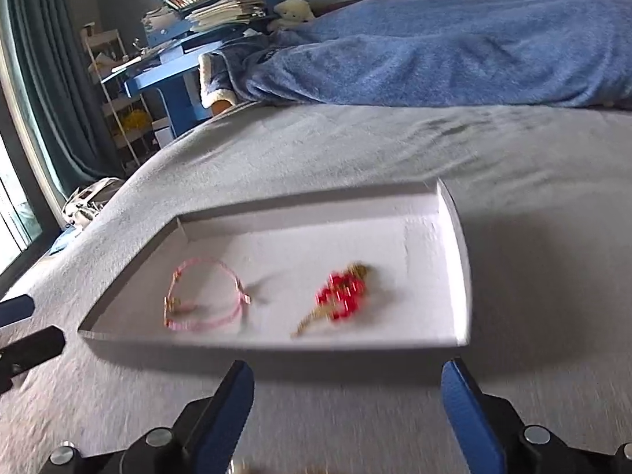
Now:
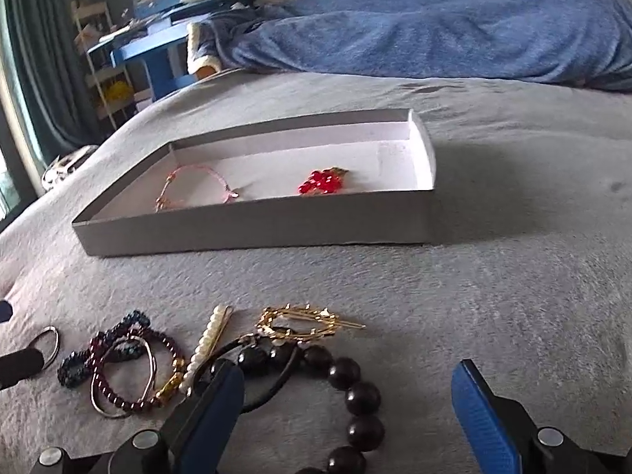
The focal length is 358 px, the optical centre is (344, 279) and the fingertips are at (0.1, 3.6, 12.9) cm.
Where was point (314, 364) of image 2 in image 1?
out of view
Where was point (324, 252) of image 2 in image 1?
[344, 393]
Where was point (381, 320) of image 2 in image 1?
out of view
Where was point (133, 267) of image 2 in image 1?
[145, 385]
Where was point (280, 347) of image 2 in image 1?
out of view
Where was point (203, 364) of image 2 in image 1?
out of view
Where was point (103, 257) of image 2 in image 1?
[114, 363]
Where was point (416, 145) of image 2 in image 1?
[448, 232]
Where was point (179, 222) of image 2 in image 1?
[189, 350]
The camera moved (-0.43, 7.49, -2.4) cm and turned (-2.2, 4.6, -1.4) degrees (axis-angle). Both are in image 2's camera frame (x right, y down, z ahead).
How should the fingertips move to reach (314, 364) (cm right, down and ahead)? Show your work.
Same point in image 1: out of view, so can't triangulate
Estimated depth ≈ 15.1 cm
Right of the camera = (x − centre x) × depth ÷ focal length = (314 − 344) × 15.1 ÷ 358 = -1.3 cm
Down from the camera = (y − centre y) × depth ÷ focal length = (364 − 279) × 15.1 ÷ 358 = 3.6 cm
From the fingertips = (right, down, depth) − fingertips = (-1.3, 3.6, 15.1) − (0.1, 3.6, 12.9) = (-1.4, 0.0, 2.2) cm
Is that point where the fingertips would close? no
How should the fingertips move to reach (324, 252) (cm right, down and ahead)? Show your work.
Same point in image 1: (344, 393)
Lens distortion: small
Without the rotation = (344, 393) rotated by (2.2, -4.6, 1.4) degrees = (313, 378)
Shift in y = 378 − 252 = 126 px
Pixels from centre = 378 − 279 = 99 px
Depth = (focal length × move down − pixels from centre × move ahead) ÷ shift = (358 × 7.49 − 99 × (-2.4)) ÷ 126 = (2681.42 − (-237.6)) ÷ 126 = 2919.02 ÷ 126 = 23.2 cm
Right of the camera = (x − centre x) × depth ÷ focal length = (324 − 344) × 23.2 ÷ 358 = -1.3 cm
Down from the camera = (y − centre y) × depth ÷ focal length = (252 − 279) × 23.2 ÷ 358 = -1.7 cm
From the fingertips = (right, down, depth) − fingertips = (-1.3, -1.7, 23.2) − (0.1, 3.6, 12.9) = (-1.4, -5.3, 10.3) cm
Is that point where the fingertips would close? no
